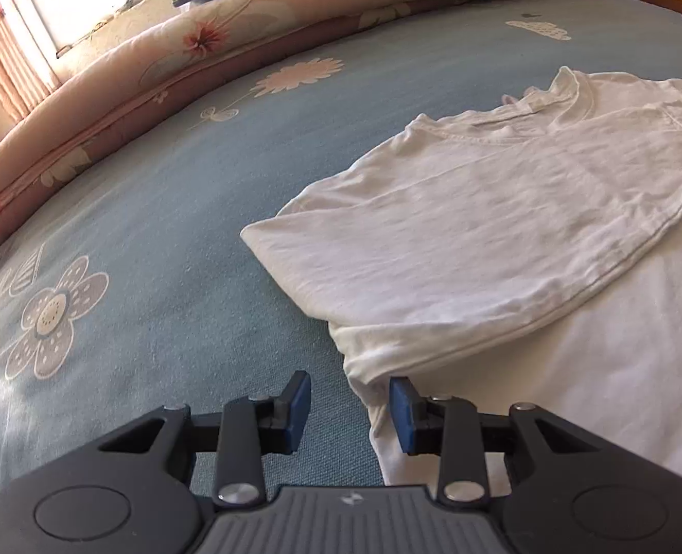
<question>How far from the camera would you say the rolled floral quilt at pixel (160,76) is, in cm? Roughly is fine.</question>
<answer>59 cm</answer>
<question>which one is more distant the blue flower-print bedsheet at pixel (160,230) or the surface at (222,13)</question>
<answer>The surface at (222,13)</answer>
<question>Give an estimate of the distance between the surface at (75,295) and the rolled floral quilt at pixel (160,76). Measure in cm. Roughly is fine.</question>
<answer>48 cm</answer>
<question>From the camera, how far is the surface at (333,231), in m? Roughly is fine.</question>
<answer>0.24 m</answer>
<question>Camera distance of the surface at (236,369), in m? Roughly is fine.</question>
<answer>0.20 m</answer>
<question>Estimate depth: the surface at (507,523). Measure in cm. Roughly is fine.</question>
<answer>5 cm</answer>
